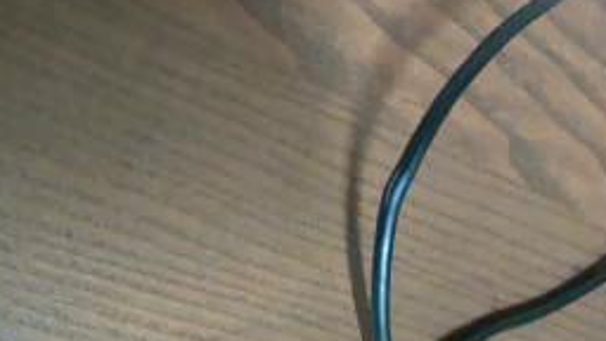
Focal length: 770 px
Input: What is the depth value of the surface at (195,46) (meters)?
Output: About 0.173m
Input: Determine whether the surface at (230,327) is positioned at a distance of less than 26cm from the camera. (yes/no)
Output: Yes
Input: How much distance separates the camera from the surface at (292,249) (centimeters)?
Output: About 19.5cm
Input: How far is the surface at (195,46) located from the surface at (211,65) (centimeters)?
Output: About 0.6cm
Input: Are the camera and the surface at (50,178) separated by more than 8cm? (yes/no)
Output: Yes
